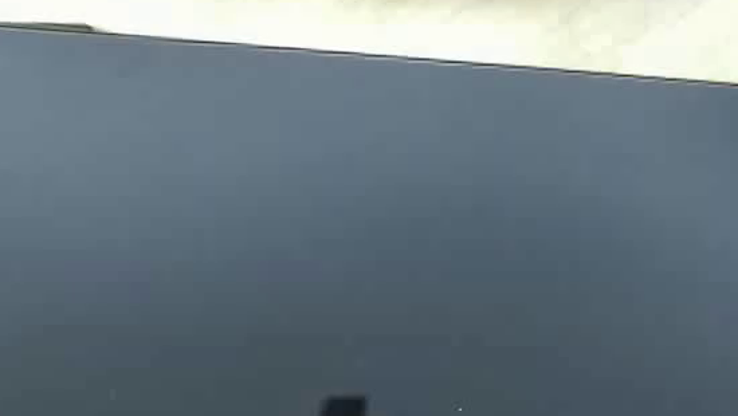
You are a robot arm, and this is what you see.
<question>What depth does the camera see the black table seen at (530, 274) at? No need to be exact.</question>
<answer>60 centimetres</answer>
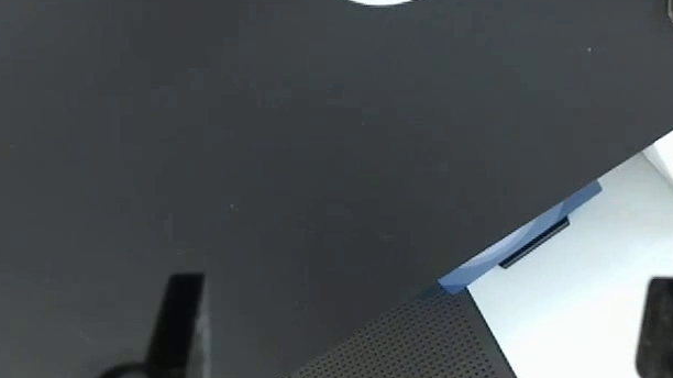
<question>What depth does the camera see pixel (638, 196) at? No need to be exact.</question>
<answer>111 centimetres</answer>
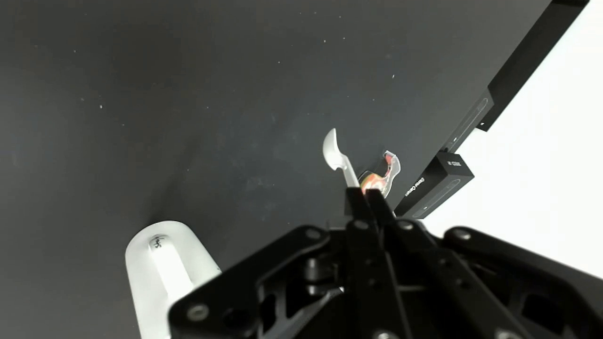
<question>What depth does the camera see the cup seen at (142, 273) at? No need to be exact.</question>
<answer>27 centimetres</answer>
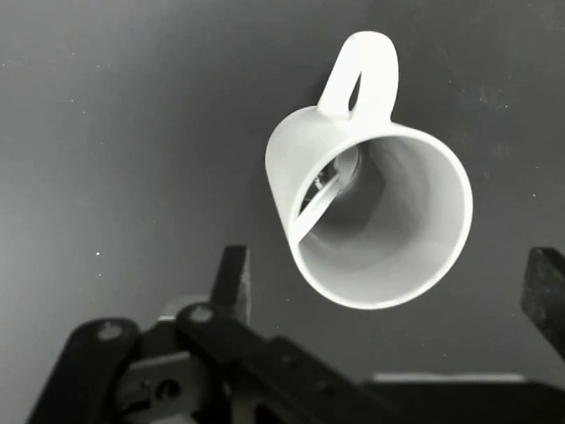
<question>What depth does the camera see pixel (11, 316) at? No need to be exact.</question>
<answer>35 centimetres</answer>
